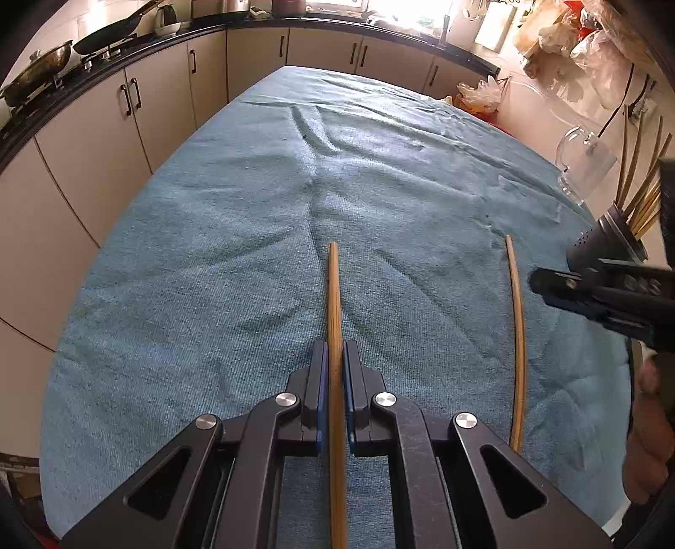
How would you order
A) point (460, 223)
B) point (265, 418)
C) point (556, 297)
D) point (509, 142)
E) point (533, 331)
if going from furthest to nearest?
point (509, 142)
point (460, 223)
point (533, 331)
point (556, 297)
point (265, 418)

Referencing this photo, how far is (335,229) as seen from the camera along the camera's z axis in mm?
169

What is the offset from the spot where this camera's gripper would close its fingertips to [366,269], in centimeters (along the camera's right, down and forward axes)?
(1.9, -4.2, 2.7)

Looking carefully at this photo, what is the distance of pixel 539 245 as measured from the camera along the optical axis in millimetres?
218

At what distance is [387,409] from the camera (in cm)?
7.5

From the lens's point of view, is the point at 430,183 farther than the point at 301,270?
Yes

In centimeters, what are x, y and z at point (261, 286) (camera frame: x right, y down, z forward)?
(-4.1, 0.3, 14.0)

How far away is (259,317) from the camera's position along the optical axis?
0.13 metres

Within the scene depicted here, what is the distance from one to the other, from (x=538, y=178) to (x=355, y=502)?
484mm

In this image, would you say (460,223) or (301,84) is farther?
(301,84)

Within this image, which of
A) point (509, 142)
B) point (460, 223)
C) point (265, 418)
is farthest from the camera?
point (509, 142)

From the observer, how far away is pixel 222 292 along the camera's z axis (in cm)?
13.3

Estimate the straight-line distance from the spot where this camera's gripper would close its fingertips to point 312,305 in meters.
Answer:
0.03

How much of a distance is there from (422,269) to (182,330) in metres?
0.15

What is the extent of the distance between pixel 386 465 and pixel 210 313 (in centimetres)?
12.0

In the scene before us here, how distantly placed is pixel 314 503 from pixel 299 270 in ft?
0.42

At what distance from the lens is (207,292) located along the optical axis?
0.431ft

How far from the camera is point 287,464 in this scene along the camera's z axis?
9.7cm

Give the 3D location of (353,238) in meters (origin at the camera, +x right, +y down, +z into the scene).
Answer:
(0.012, -0.028, 0.168)

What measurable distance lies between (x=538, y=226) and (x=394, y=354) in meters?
0.26

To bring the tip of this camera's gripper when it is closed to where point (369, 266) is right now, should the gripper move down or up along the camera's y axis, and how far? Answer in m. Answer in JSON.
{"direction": "up", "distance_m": 0.044}

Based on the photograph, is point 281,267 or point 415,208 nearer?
point 281,267

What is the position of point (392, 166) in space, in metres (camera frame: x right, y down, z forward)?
(0.053, -0.108, 0.222)

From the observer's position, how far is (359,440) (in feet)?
0.22

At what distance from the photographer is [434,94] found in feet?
3.39

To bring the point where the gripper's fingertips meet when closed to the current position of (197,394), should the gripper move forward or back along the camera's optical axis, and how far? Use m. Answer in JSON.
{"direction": "back", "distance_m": 0.026}

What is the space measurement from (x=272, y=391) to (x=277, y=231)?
9.7 centimetres
